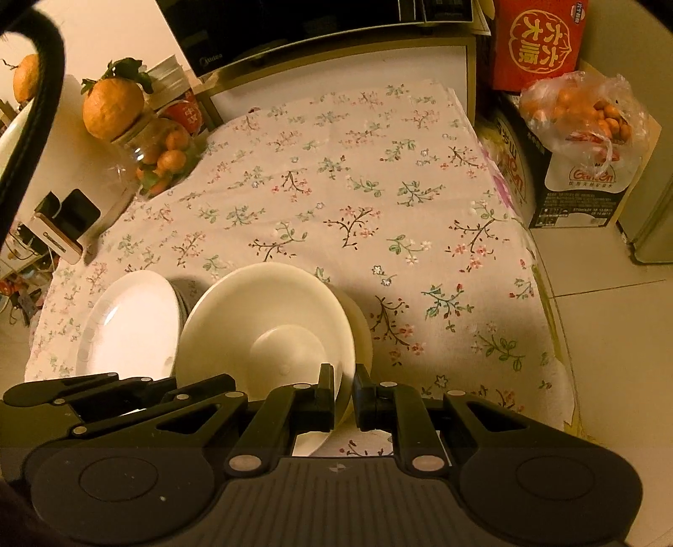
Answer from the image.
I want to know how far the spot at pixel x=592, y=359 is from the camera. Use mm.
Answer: 430 mm.
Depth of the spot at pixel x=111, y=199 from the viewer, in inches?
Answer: 15.5 in.
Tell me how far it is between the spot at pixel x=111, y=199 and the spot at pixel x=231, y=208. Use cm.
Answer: 25.7 cm.
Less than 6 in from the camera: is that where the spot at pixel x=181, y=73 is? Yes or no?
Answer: No.
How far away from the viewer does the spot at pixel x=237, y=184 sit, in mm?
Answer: 367 mm.
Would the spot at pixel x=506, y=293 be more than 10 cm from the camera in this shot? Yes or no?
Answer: Yes.
